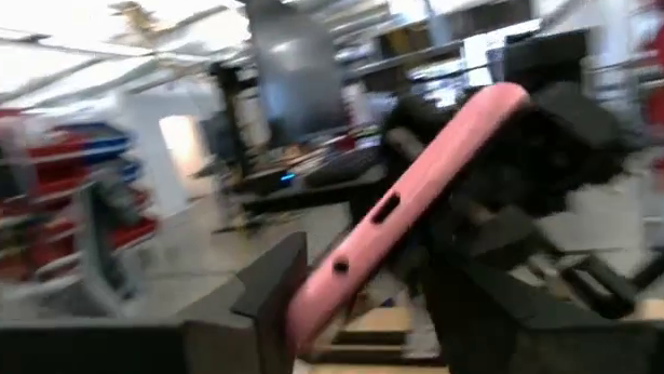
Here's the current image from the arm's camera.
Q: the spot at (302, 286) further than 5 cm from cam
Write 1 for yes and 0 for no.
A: 1
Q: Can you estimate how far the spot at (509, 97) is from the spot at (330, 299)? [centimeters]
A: 6 cm.
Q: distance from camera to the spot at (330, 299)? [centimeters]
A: 8 cm.
